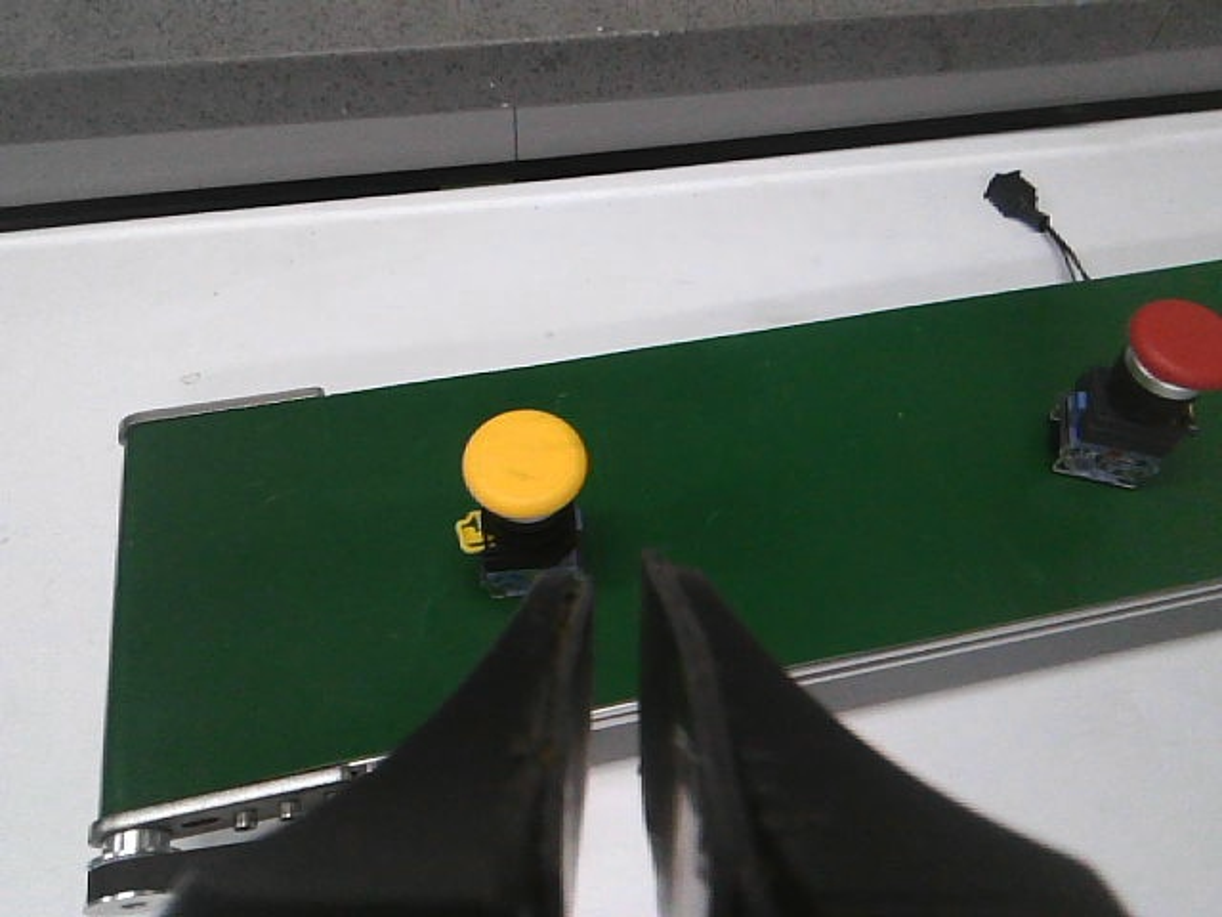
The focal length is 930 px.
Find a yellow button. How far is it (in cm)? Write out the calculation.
Position in the image: (524, 459)
Edges: (463, 465), (587, 465)
Apparent span = 587 - 463 = 124 px
Physical span ≈ 3.8 cm
Depth = focal length × physical span / apparent span = 930 × 3.8 / 124 = 28.5 cm
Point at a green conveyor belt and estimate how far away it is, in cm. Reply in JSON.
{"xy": [854, 478], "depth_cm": 37.2}
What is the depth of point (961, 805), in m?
0.07
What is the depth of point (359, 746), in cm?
30.8
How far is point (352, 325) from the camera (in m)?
0.49
